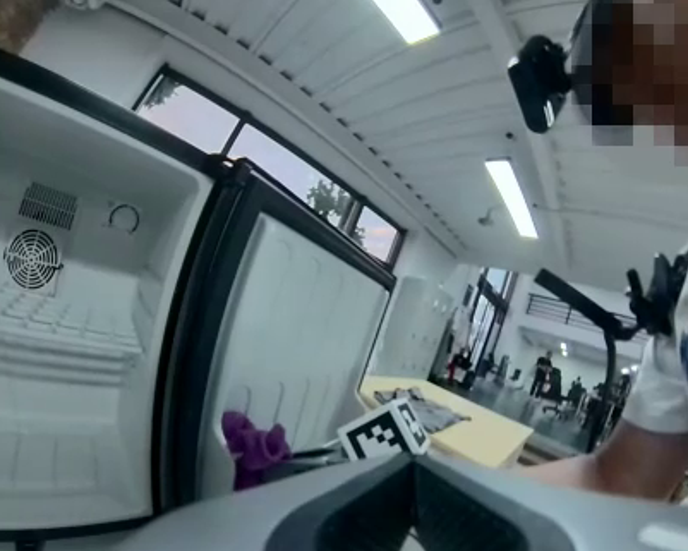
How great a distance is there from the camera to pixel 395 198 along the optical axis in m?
3.15

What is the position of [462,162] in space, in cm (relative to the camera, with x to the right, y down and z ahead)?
(106.4, -112.3, 227.7)

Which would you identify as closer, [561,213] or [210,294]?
[210,294]

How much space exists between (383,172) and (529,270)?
2.37m

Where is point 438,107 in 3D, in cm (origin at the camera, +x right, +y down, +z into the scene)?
(65.6, -133.6, 182.3)

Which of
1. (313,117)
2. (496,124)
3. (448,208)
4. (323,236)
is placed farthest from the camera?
(448,208)

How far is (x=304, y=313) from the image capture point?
0.35 m

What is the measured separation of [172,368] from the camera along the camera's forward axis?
0.23 meters

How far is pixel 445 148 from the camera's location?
2234 millimetres

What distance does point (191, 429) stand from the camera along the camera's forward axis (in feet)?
0.76

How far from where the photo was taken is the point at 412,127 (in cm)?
218.0

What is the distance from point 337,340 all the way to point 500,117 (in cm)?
204.7

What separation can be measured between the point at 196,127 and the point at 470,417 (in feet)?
10.14

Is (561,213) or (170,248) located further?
(561,213)

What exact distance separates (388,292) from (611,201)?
2.41 metres

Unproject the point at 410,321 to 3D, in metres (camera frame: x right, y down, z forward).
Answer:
(0.810, 0.556, 3.062)

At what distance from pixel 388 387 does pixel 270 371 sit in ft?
3.96

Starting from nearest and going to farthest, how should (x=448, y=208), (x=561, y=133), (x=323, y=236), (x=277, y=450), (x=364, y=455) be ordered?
(x=364, y=455) < (x=277, y=450) < (x=323, y=236) < (x=561, y=133) < (x=448, y=208)

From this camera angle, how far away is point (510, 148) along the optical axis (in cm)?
178.6

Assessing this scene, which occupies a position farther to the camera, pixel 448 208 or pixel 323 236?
pixel 448 208

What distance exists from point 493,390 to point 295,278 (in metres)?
4.09

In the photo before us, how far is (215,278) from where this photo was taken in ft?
0.79

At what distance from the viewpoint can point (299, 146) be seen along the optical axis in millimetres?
2729
